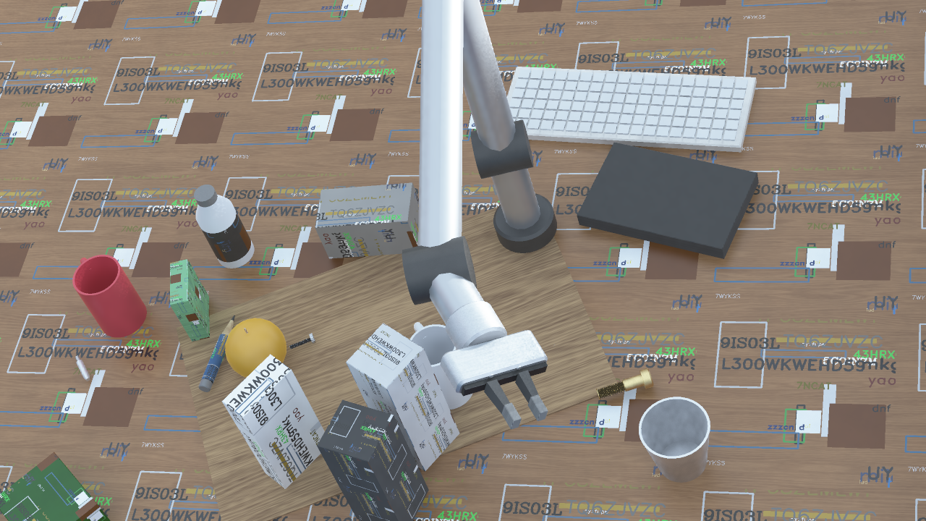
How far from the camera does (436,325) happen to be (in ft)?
7.579

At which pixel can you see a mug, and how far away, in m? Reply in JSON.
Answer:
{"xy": [109, 295], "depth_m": 2.482}

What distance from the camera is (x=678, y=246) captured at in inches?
95.51

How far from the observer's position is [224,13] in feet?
9.553

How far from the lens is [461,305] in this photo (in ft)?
6.406

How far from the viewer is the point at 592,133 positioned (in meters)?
2.568

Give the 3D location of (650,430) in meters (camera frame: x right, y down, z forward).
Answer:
(0.229, 0.208, 2.207)

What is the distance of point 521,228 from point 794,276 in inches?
14.70

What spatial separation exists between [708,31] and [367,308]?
661 millimetres

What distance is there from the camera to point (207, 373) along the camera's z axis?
245.5 cm

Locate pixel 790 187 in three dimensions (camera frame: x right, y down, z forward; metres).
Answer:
(0.445, -0.099, 2.450)

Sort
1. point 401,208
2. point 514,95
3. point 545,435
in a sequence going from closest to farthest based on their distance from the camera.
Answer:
1. point 545,435
2. point 401,208
3. point 514,95

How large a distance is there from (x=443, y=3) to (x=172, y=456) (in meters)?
0.742

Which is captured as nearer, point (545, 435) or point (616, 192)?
point (545, 435)

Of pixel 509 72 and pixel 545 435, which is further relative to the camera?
pixel 509 72

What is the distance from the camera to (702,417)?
2185 mm

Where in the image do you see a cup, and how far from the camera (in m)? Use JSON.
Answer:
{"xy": [676, 437], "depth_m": 2.243}

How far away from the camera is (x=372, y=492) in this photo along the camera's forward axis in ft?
7.172

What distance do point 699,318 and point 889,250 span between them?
26.3cm
